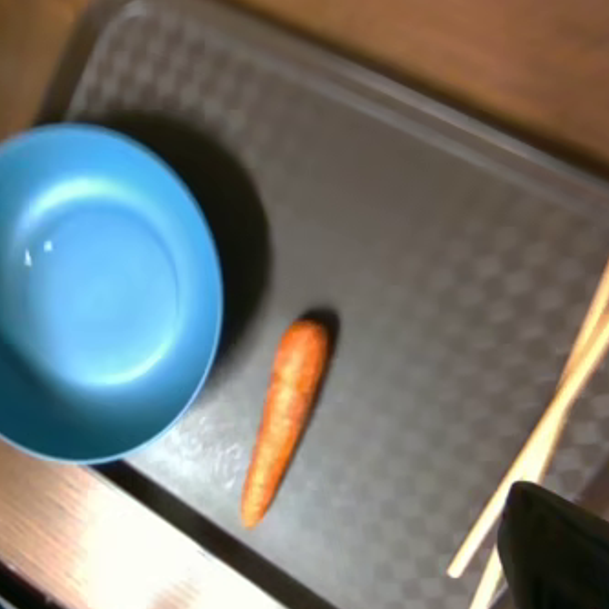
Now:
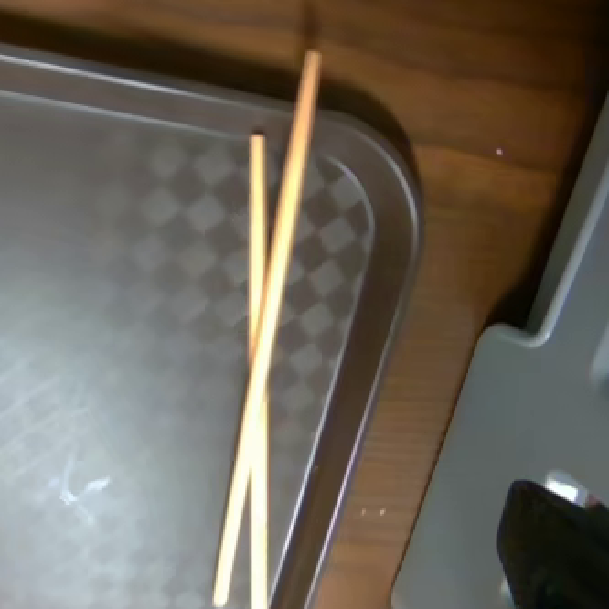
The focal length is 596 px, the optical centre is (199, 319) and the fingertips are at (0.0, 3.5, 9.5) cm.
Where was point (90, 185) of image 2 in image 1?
[491, 223]
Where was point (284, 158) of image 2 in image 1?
out of view
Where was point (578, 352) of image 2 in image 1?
out of view
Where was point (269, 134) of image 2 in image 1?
out of view
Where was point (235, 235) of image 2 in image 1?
[583, 291]
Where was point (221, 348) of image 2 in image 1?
[539, 370]
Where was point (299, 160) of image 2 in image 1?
out of view
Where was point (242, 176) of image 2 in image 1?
[606, 253]
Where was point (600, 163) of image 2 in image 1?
out of view
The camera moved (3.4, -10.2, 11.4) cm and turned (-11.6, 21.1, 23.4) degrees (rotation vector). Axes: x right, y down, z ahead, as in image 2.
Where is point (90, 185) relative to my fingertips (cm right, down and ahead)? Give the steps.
Same point in image 1: (491, 223)
Lens distortion: small
Corrected for the turn = (491, 223) rotated by (11.6, -21.1, -23.4) degrees = (184, 45)
Shift in y = 45 − 185 = -140 px
Pixels from centre = 45 − 319 = -274 px
Depth = (focal length × move down − pixels from centre × move ahead) ÷ shift = (596 × (-10.2) − (-274) × 11.4) ÷ (-140) = (-6079.2 − (-3123.6)) ÷ (-140) = -2955.6 ÷ (-140) = 21.1 cm
Right of the camera = (x − centre x) × depth ÷ focal length = (90 − 199) × 21.1 ÷ 596 = -3.9 cm
Down from the camera = (y − centre y) × depth ÷ focal length = (185 − 319) × 21.1 ÷ 596 = -4.7 cm
Offset = (right, down, depth) − fingertips = (-3.9, -4.7, 21.1) − (0.0, 3.5, 9.5) = (-3.9, -8.2, 11.6) cm
Between the fingers? no
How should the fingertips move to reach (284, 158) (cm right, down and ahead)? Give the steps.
Same point in image 1: out of view, so can't triangulate
Estimated depth ≈ 21.8 cm
Right of the camera = (x − centre x) × depth ÷ focal length = (284 − 199) × 21.8 ÷ 596 = 3.1 cm
Down from the camera = (y − centre y) × depth ÷ focal length = (158 − 319) × 21.8 ÷ 596 = -5.9 cm
Offset = (right, down, depth) − fingertips = (3.1, -5.9, 21.8) − (0.0, 3.5, 9.5) = (3.1, -9.4, 12.3) cm
Between the fingers? no
